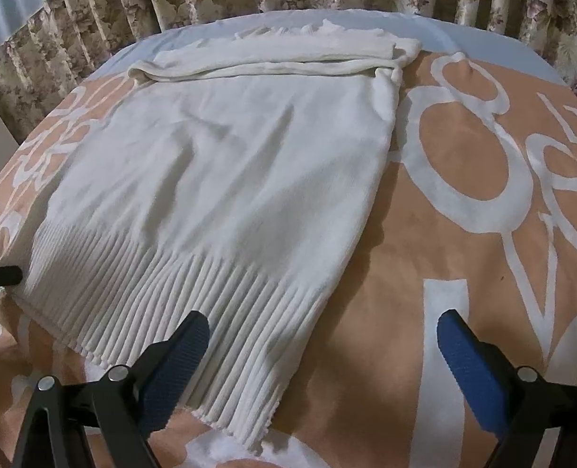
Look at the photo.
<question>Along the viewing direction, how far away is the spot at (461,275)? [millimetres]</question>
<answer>144 mm, roughly.</answer>
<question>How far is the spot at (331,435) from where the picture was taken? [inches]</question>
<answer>Close to 4.3 in.</answer>
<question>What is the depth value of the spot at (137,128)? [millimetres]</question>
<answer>The depth is 288 mm.</answer>
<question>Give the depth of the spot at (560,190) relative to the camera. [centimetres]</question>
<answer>16.2 cm.</answer>
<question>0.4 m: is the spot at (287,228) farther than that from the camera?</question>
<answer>No.</answer>
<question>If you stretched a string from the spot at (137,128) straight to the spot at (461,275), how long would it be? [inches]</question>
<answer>My estimate is 13.4 in.</answer>
